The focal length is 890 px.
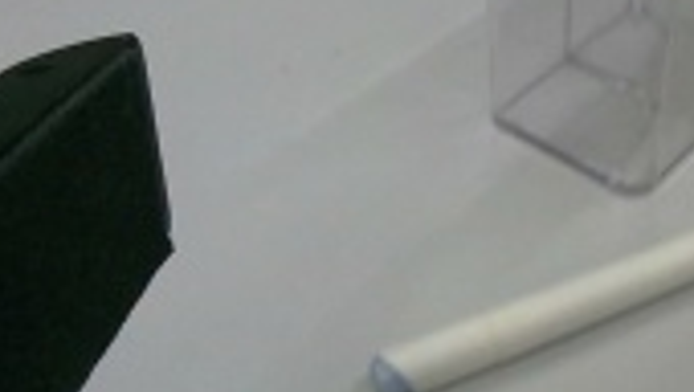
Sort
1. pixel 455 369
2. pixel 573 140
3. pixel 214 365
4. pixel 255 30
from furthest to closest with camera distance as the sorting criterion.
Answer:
pixel 255 30
pixel 573 140
pixel 214 365
pixel 455 369

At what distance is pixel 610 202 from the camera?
9.77 inches

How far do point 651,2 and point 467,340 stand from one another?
0.093 m

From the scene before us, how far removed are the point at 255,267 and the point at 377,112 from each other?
7.1cm

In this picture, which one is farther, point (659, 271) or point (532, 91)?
point (532, 91)

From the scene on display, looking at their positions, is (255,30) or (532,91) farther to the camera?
(255,30)

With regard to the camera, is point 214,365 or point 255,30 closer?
point 214,365

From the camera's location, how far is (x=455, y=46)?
0.313 m

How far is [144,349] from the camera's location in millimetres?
238

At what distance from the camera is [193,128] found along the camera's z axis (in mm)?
299

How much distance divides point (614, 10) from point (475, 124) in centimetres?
7.6

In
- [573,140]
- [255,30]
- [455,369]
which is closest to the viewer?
[455,369]

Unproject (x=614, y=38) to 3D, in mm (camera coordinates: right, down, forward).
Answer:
(69, -41, 220)

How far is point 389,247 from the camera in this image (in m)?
0.249

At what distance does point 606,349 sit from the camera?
0.703 ft

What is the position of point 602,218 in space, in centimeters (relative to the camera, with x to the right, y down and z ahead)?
(7.2, 0.7, 24.4)

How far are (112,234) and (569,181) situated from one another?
0.627ft

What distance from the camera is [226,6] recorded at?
0.351m

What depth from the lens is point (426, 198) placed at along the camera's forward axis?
0.853ft

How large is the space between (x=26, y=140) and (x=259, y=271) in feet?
0.581

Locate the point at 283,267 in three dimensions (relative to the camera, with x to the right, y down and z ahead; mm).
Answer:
(-16, 19, 249)

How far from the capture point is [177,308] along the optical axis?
0.804 ft
